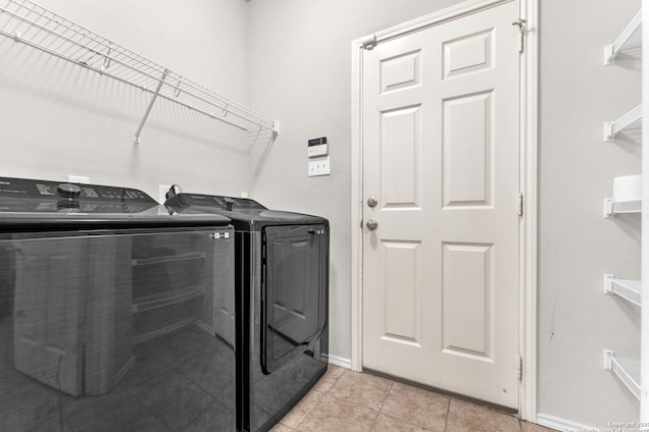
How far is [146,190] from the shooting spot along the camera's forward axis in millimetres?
1647

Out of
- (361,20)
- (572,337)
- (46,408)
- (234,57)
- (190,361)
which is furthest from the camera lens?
(234,57)

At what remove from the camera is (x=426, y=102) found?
5.41 feet

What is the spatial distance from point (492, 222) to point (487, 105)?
0.62 meters

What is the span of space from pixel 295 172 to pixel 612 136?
171 centimetres

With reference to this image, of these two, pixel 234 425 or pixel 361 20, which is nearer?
pixel 234 425

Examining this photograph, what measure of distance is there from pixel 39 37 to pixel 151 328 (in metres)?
1.44

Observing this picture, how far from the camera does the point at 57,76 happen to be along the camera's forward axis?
4.36 feet

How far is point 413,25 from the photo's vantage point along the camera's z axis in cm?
167

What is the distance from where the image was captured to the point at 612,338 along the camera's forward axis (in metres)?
1.20

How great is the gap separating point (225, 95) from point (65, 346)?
189 centimetres

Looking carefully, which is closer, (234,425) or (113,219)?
(113,219)

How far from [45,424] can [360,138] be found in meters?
1.78

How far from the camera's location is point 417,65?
5.51 ft

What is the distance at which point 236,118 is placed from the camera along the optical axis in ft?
7.28

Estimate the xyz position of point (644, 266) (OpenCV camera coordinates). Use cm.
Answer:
(91, 14, 81)

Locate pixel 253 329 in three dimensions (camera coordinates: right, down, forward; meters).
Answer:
(-0.30, 0.49, 1.21)

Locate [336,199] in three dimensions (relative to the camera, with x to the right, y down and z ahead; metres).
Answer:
(0.08, -0.12, 1.95)

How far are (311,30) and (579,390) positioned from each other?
258 centimetres

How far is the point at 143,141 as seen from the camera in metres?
1.66

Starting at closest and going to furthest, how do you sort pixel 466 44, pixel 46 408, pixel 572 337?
pixel 46 408
pixel 572 337
pixel 466 44

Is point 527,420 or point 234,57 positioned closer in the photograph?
point 527,420

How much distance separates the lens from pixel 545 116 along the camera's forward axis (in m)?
1.35
